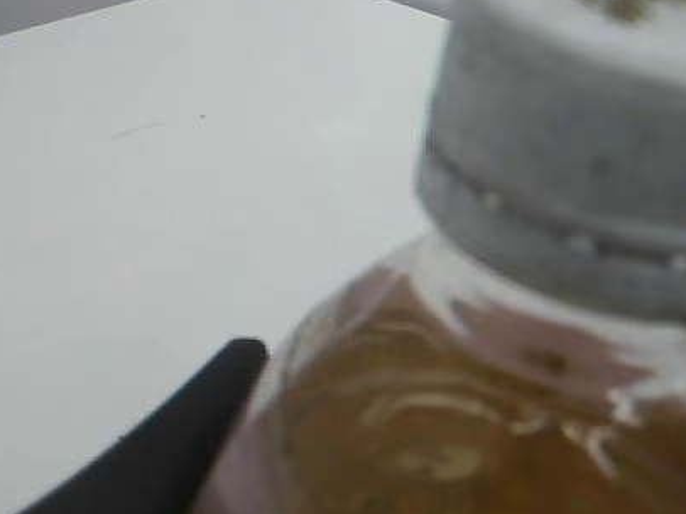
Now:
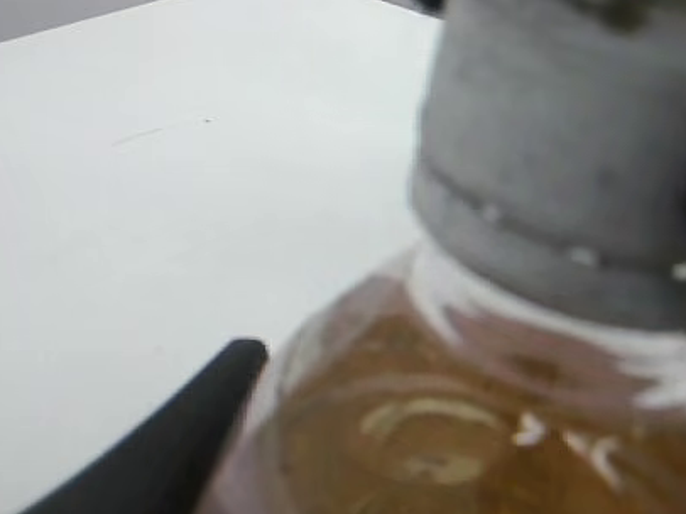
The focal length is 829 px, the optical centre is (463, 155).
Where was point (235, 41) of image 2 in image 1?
[234, 37]
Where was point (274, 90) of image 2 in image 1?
[274, 86]
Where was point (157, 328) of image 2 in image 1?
[161, 324]
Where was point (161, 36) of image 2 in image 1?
[160, 32]
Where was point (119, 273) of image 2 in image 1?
[122, 269]
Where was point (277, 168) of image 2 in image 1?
[279, 164]
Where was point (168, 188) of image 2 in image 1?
[169, 184]
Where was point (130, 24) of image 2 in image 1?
[129, 20]
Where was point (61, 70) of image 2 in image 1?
[60, 66]
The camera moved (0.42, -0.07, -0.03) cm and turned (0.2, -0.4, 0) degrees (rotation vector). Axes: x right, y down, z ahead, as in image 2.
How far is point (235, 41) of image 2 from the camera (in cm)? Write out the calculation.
In image 1: (234, 37)
Lens distortion: small
With the camera's turn undone = (234, 37) rotated by (-0.2, 0.4, 0) degrees = (240, 40)
Disparity in x = 240 - 235 = 5 px, too small to triangulate
Depth by eye ≈ 60.8 cm
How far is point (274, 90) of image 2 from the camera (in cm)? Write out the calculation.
In image 1: (274, 86)
Lens distortion: small
With the camera's turn undone = (274, 86) rotated by (-0.2, 0.4, 0) degrees = (280, 89)
Disparity in x = 280 - 274 = 6 px, too small to triangulate
Depth by eye ≈ 54.5 cm
